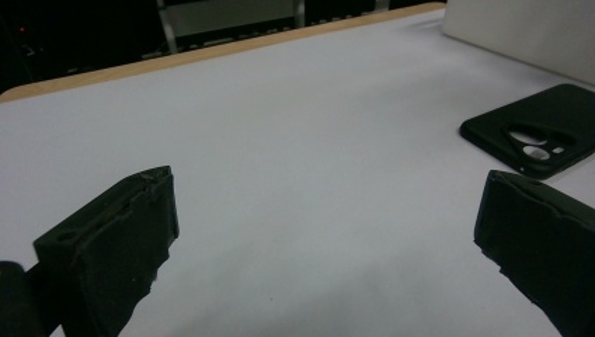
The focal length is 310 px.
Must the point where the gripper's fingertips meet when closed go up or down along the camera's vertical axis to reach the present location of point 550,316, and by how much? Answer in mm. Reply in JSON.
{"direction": "down", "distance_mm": 27}

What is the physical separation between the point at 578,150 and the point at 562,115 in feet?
0.174

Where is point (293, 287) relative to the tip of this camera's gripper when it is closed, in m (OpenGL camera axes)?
(-0.012, -0.057, -0.052)

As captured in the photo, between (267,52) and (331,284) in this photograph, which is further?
(267,52)

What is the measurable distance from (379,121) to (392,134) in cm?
2.2

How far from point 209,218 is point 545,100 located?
1.064 feet

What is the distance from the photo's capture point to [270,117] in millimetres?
293

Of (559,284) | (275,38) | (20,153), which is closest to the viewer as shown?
(559,284)

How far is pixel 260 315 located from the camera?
0.155 metres

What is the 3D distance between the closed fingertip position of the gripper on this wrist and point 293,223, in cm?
8.9

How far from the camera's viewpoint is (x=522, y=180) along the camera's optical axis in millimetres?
80

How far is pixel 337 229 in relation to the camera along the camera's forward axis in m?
0.194

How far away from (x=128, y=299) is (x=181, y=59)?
0.443m

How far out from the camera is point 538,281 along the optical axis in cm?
7.3

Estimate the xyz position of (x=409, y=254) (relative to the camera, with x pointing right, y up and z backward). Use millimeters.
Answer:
(66, -51, -179)

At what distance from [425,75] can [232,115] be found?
9.05 inches

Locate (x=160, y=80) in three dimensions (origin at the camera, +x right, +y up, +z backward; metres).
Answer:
(-0.161, 0.104, -0.356)

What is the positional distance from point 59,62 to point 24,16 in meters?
0.232

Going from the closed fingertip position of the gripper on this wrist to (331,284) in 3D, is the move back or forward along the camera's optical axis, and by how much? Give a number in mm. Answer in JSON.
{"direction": "forward", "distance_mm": 53}

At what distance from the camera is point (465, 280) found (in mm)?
167

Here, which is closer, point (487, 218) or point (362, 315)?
point (487, 218)

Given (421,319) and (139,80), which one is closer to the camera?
(421,319)

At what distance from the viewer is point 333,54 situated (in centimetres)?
40.6

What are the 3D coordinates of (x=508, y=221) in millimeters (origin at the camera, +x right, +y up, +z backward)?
(55, -14, -80)

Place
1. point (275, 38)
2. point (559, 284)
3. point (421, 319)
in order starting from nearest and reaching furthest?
point (559, 284) < point (421, 319) < point (275, 38)

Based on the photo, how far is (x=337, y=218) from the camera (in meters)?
0.201

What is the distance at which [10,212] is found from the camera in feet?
0.679
